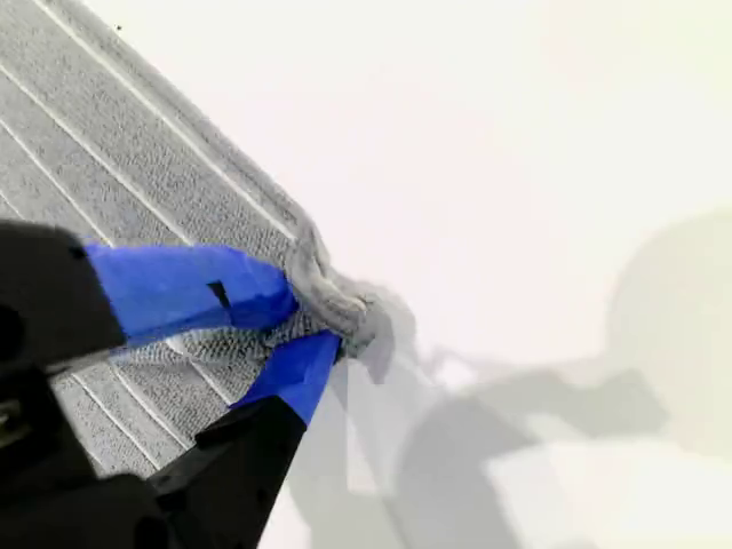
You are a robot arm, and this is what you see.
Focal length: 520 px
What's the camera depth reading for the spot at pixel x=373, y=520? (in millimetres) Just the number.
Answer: 155
